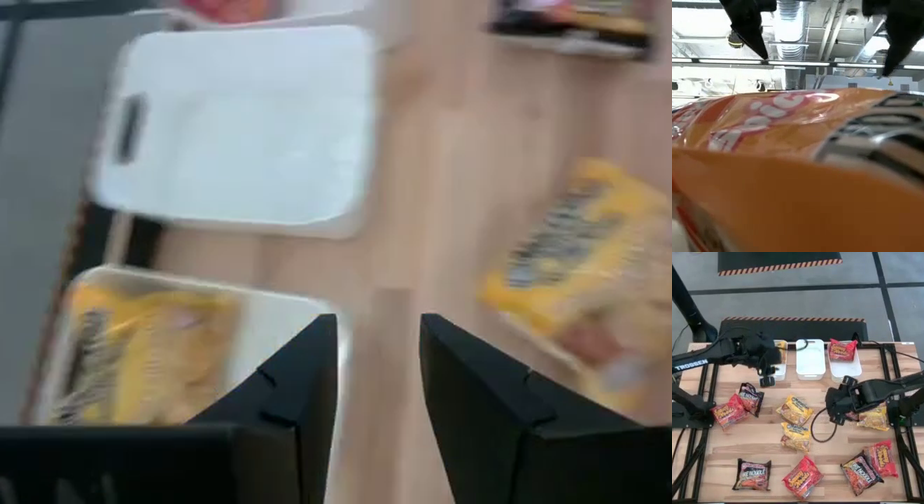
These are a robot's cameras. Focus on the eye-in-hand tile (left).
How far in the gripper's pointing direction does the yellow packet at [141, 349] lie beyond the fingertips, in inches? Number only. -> 6.5
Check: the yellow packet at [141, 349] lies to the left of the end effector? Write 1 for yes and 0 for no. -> 1
